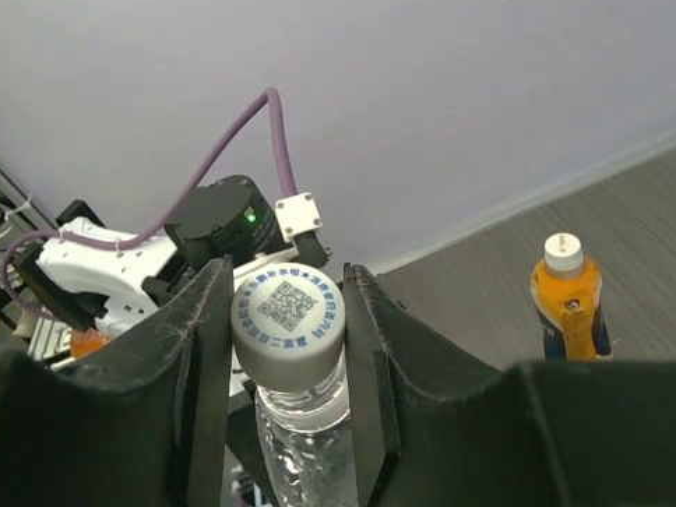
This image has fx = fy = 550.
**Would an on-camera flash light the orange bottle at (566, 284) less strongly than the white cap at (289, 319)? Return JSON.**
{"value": "yes"}

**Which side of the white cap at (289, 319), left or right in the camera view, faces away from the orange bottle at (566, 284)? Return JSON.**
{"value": "left"}

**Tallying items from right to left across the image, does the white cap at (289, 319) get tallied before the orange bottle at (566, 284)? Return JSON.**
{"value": "no"}

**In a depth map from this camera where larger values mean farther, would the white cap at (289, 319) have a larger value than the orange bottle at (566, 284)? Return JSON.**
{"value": "no"}

